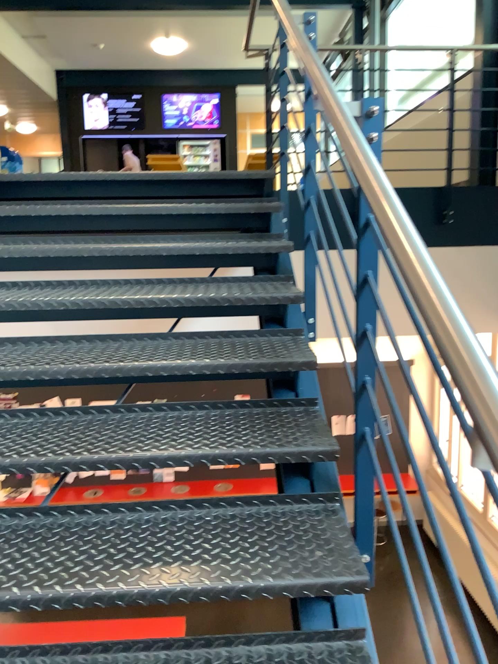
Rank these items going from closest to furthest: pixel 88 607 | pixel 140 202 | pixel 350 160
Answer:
1. pixel 350 160
2. pixel 88 607
3. pixel 140 202

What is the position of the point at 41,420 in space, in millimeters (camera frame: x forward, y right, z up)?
(1615, -602, -278)

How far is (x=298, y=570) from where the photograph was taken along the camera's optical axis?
3.87 feet

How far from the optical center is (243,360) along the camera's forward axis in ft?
5.67

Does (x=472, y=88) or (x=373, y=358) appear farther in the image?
(x=472, y=88)

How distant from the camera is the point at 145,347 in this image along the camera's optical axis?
1772 mm

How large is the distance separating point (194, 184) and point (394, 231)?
217cm

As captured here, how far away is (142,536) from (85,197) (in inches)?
74.9

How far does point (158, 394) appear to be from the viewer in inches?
68.9

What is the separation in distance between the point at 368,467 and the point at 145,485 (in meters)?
0.60

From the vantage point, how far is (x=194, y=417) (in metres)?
1.63

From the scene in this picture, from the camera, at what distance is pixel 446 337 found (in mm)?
590

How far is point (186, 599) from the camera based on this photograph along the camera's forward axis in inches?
45.6

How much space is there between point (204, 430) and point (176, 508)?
8.7 inches

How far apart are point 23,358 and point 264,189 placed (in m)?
1.48

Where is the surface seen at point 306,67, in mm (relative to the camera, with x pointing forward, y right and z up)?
(1482, 155, 688)

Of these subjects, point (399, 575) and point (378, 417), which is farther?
point (378, 417)

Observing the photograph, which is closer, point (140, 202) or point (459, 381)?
point (459, 381)

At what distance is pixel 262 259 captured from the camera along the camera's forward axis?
7.55 ft

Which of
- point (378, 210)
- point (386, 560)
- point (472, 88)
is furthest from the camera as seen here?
point (472, 88)

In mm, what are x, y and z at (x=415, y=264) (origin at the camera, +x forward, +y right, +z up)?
(652, 197, 71)

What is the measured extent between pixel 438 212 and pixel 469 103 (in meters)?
0.86

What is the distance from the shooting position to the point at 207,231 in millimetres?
2504
